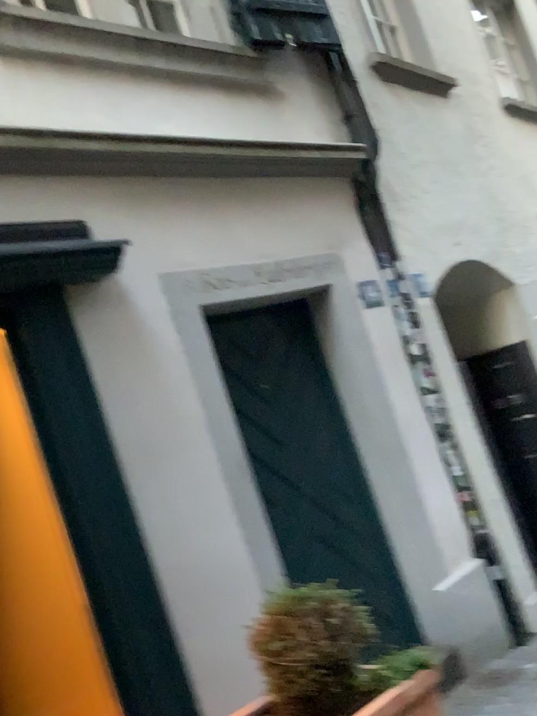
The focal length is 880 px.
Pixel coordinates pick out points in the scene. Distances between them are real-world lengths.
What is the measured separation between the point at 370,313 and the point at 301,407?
2.41ft

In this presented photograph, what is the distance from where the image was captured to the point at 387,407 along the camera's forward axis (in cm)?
484

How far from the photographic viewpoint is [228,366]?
4419 millimetres

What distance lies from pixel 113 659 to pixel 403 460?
2.18 m

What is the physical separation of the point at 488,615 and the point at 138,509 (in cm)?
235

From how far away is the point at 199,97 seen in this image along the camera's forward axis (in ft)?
14.4

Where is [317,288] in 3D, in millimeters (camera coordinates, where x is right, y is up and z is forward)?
(270, 379, 4808)

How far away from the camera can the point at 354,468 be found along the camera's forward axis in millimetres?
4791

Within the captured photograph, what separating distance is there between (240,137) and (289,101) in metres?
0.71

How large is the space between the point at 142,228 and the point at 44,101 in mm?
656

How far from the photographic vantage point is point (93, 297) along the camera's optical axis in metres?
3.49

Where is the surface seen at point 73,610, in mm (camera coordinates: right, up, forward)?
(-843, -1092, 3759)

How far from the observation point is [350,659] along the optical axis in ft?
9.98

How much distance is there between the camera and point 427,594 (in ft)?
15.5

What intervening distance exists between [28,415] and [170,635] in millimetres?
999

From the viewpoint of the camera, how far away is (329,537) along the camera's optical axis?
4.57 metres

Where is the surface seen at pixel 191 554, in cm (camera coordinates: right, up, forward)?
(-31, -80, 355)

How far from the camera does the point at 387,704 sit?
2.82 meters
